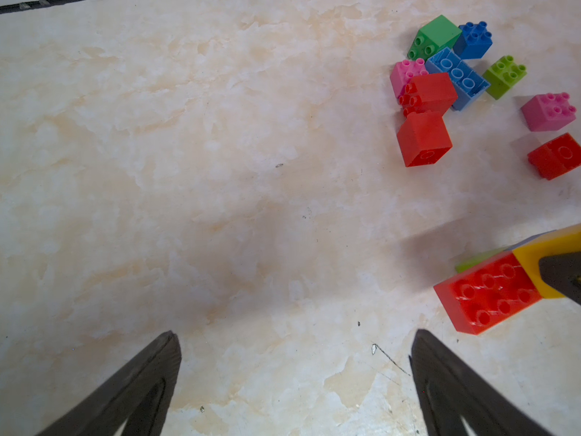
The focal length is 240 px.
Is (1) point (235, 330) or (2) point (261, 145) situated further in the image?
(2) point (261, 145)

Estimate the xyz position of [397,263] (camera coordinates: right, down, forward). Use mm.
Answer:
(99, 39, 227)

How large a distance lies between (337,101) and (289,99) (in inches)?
2.20

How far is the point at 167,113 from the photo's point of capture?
271mm

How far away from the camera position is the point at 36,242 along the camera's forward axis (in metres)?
0.230

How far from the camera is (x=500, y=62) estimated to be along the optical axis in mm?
266

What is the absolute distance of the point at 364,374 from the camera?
20.2 centimetres

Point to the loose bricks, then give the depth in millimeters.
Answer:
(441, 75), 249 millimeters

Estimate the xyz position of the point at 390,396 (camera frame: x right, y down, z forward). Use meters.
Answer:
(0.079, 0.133, 0.198)

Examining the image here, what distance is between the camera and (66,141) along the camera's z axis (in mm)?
259

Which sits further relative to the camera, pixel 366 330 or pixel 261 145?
pixel 261 145

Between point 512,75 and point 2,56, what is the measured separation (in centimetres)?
59.9

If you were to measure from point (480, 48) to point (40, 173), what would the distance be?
1.664ft

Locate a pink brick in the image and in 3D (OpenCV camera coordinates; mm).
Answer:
(548,111), at (273, -105, 252)

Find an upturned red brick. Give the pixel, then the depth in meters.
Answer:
(558, 155), 0.236 meters

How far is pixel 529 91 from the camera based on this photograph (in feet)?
0.931

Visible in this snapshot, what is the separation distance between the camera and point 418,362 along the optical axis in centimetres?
9.3

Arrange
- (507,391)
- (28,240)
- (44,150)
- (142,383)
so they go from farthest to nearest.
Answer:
1. (44,150)
2. (28,240)
3. (507,391)
4. (142,383)

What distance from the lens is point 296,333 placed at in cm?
21.0

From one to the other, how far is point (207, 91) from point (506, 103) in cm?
34.9
